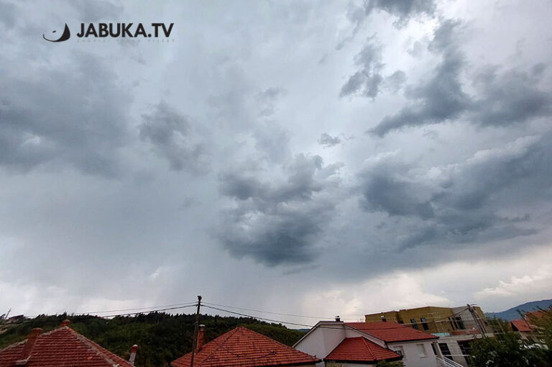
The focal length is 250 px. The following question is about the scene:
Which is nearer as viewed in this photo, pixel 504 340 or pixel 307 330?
pixel 504 340

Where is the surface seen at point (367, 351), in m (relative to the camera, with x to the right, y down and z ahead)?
(9.48, 17.36, 25.86)

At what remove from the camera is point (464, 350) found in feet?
124

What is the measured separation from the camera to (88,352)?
1783 centimetres

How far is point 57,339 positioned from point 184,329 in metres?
51.3

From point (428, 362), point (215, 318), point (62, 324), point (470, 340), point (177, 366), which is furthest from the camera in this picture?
point (215, 318)

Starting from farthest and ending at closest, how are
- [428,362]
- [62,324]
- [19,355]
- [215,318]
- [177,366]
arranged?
[215,318], [428,362], [177,366], [62,324], [19,355]

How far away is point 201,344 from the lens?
26.6m

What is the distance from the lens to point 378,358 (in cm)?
2423

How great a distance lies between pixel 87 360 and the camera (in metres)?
17.0

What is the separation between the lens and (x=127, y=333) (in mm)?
54781

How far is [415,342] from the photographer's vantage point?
97.0ft

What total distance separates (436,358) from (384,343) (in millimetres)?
8123

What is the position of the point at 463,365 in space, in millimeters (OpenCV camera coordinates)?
(25952, 25155, 34656)

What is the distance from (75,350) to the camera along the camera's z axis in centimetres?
1777

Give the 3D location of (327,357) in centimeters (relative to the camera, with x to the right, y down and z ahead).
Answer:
(569, 1922, 2769)

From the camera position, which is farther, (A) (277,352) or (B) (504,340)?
(A) (277,352)

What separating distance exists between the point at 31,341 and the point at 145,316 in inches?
2691

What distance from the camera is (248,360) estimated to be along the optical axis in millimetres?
20609

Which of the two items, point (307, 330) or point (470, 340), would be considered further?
point (470, 340)

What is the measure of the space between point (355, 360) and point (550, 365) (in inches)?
664

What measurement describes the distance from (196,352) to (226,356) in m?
7.38

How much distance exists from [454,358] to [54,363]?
47.3 meters
